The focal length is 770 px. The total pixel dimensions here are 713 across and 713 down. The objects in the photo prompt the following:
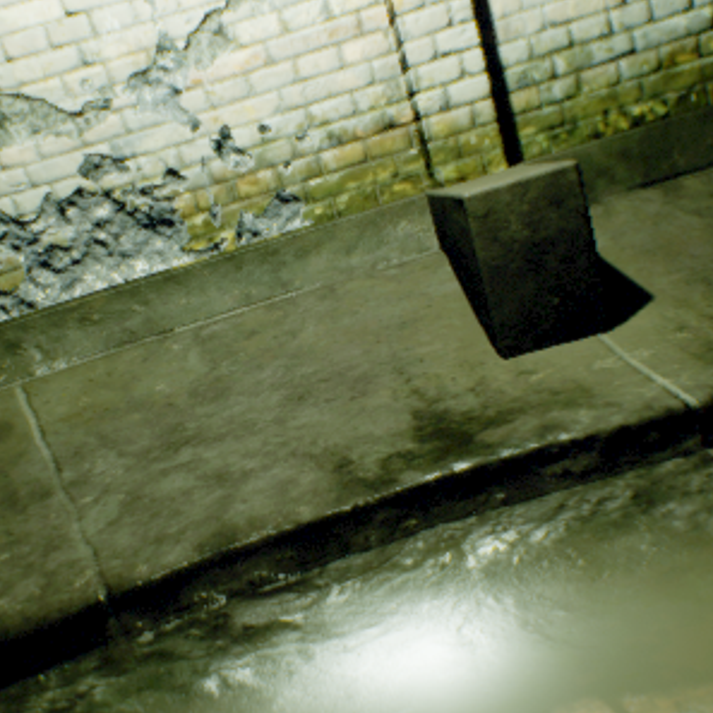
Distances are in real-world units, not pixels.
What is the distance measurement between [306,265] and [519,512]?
1.56 metres

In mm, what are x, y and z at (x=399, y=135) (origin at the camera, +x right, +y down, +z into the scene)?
(158, -886, 3148)

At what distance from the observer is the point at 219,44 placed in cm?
299

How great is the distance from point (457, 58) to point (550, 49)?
46 cm

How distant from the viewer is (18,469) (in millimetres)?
2445

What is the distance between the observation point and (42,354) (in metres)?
2.89

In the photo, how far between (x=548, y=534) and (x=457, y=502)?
0.81 ft

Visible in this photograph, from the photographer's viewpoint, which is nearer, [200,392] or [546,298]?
[546,298]

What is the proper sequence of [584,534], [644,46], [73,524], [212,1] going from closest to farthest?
[584,534] < [73,524] < [212,1] < [644,46]

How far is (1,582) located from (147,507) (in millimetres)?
426

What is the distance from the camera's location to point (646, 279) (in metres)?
2.70

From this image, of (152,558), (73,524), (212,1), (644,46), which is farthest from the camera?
(644,46)

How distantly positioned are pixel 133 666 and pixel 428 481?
2.63 ft

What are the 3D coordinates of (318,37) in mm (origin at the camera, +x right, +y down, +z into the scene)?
(-165, -1245, 3033)

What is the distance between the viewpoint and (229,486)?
7.00ft

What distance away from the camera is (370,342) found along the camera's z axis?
2749 millimetres

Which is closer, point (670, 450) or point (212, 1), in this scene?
point (670, 450)

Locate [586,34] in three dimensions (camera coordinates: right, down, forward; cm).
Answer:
(88, -125, 313)

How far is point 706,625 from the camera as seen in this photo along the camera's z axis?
1322 millimetres

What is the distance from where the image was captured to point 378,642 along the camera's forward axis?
1.50 m

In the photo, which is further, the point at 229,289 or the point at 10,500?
the point at 229,289

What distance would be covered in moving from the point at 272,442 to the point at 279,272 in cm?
97

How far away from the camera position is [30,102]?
2.86 m
